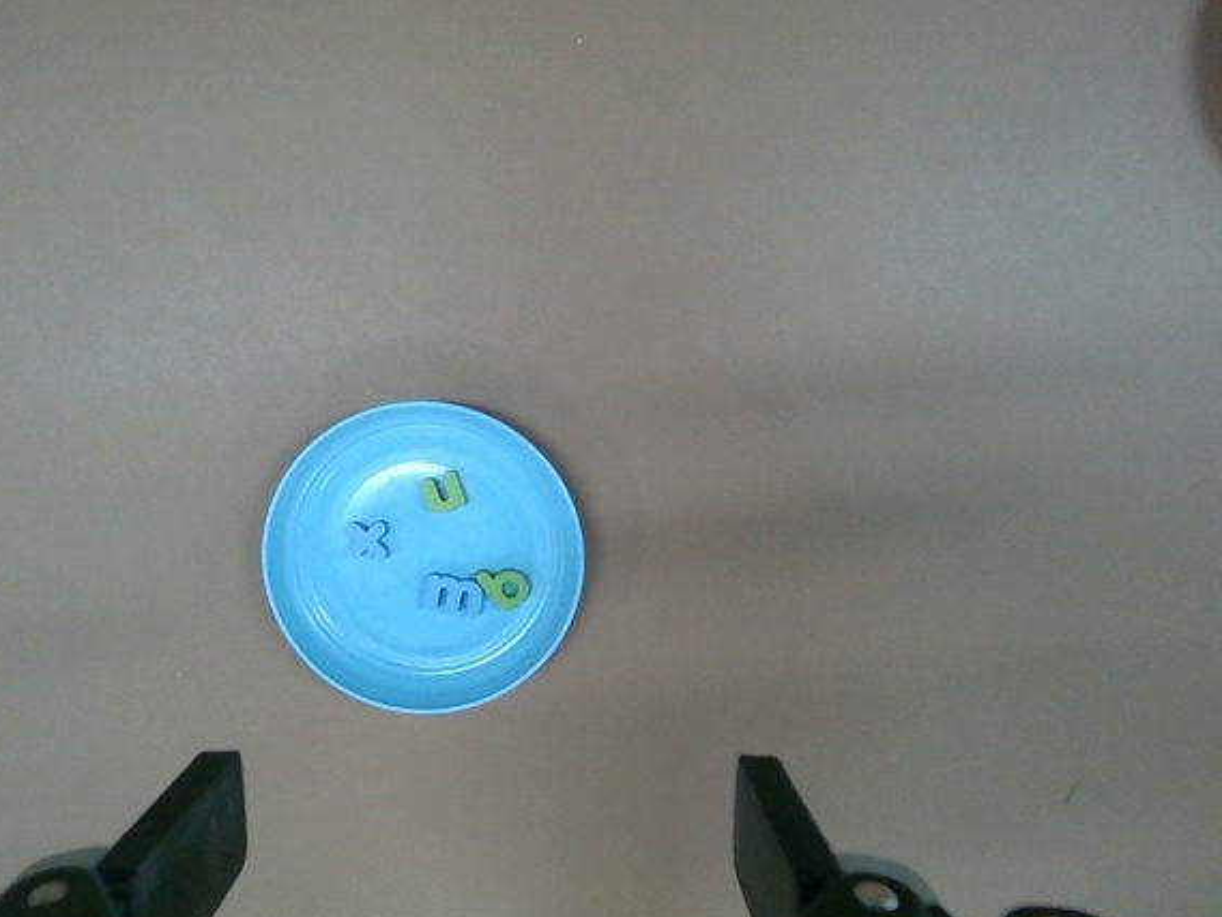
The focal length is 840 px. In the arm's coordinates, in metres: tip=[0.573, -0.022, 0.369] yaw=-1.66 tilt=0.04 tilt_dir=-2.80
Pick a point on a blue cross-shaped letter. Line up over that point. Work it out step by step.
Blue cross-shaped letter: pixel (366, 537)
Spot straight below the gripper: (516, 512)
Error right in the picture ≈ -0.096 m
Error up in the picture ≈ -0.015 m
Picture right, in the arm's axes = (cos(yaw), sin(yaw)) = (cos(-1.66), sin(-1.66)) = (-0.089, -0.996)
Picture up, in the arm's axes = (-sin(yaw), cos(yaw)) = (0.996, -0.089)
Move = error right · picture right + error up · picture up = -0.096 · (-0.089, -0.996) + (-0.015) · (0.996, -0.089) = (-0.006, 0.097) m
Goal = tip + move = (0.573, -0.022) + (-0.006, 0.097) = (0.567, 0.075) m
Length of the move = √((-0.006)² + 0.097²) = 0.097 m
Lined up before the move (within 0.02 m)? 0.097 ≥ 0.02, so no
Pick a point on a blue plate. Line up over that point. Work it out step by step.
Blue plate: pixel (422, 533)
Spot straight below the gripper: (516, 512)
Error right in the picture ≈ -0.061 m
Error up in the picture ≈ -0.013 m
Picture right, in the arm's axes = (cos(yaw), sin(yaw)) = (cos(-1.66), sin(-1.66)) = (-0.089, -0.996)
Picture up, in the arm's axes = (-sin(yaw), cos(yaw)) = (0.996, -0.089)
Move = error right · picture right + error up · picture up = -0.061 · (-0.089, -0.996) + (-0.013) · (0.996, -0.089) = (-0.008, 0.062) m
Goal = tip + move = (0.573, -0.022) + (-0.008, 0.062) = (0.565, 0.040) m
Length of the move = √((-0.008)² + 0.062²) = 0.063 m
Lined up before the move (within 0.02 m)? 0.063 ≥ 0.02, so no
